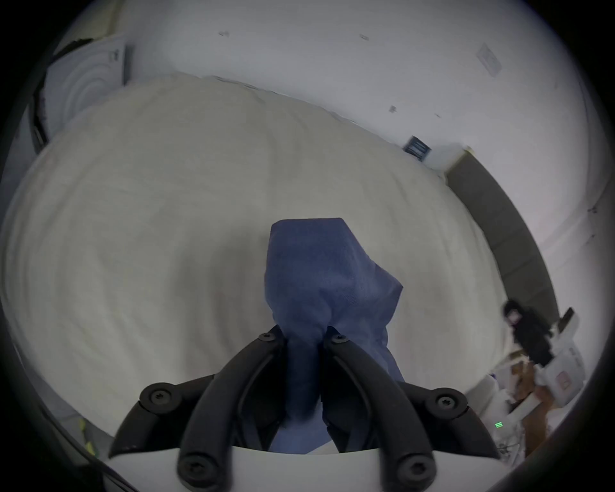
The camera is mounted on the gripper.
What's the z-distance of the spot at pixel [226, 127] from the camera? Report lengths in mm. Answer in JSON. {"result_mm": 325}
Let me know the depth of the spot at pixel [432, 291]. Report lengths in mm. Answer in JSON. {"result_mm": 329}
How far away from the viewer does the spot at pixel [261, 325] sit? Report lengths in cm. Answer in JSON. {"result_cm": 18.1}
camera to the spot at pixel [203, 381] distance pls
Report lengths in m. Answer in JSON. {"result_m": 0.057}
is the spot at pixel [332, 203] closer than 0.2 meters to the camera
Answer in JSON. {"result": false}
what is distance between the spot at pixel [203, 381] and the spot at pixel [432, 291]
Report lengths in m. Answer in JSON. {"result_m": 0.418}
